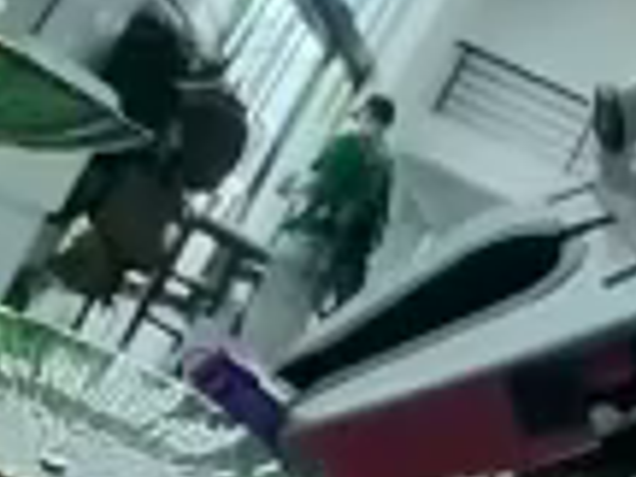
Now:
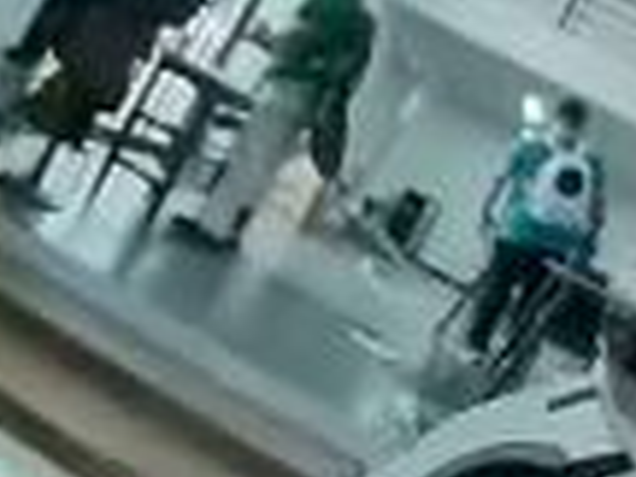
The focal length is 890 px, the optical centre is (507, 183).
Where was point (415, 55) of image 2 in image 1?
[425, 203]
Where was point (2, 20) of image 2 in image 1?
[44, 186]
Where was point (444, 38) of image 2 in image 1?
[453, 185]
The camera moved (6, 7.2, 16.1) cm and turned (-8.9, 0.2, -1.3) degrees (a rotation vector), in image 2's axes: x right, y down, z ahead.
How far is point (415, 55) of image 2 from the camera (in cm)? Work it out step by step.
Same point in image 1: (425, 203)
Lens distortion: small
Without the rotation = (425, 203) rotated by (8.9, -0.2, 1.3) degrees = (422, 62)
Disparity in x = 422 − 415 = 7 px, too small to triangulate
Depth by eye ≈ 445.2 cm
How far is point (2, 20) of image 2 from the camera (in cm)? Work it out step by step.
Same point in image 1: (44, 186)
Lens distortion: too large to triangulate
Depth by eye ≈ 290.5 cm
